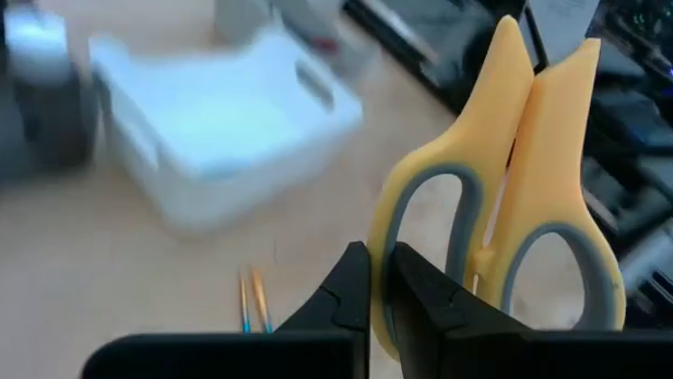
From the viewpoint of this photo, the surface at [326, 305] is 2.6in away.
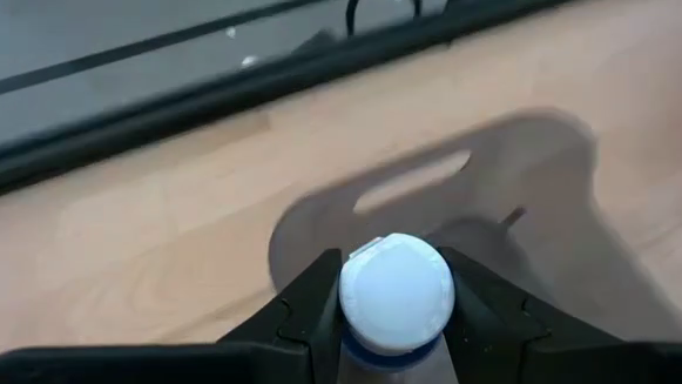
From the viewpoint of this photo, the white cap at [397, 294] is 3.4in away.
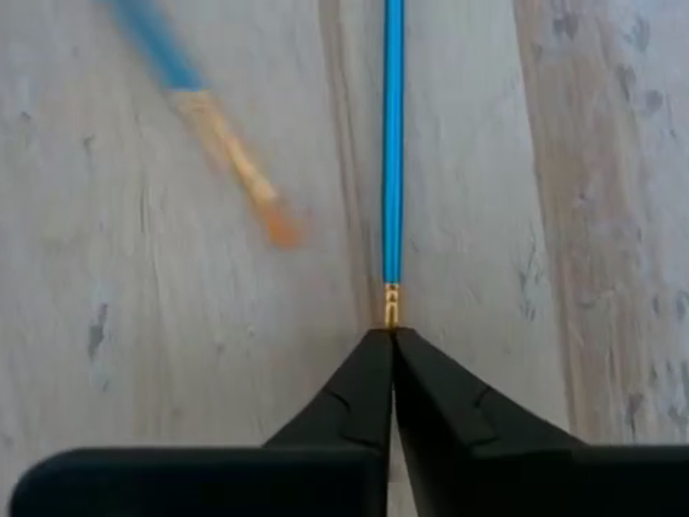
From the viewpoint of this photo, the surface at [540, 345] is 4.3in away.
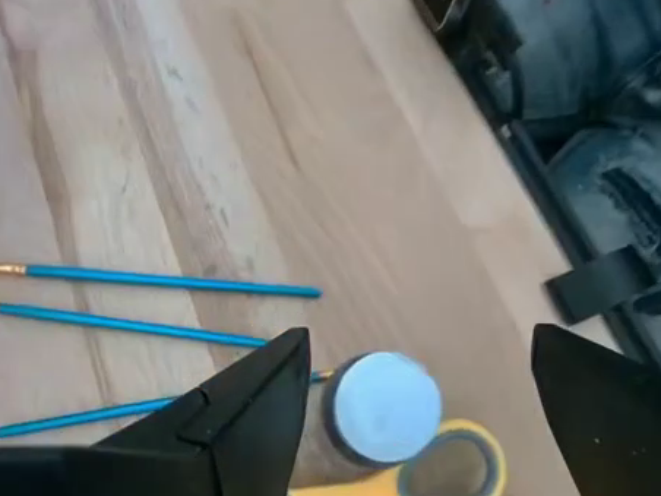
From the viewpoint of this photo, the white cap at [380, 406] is 4.7in away.
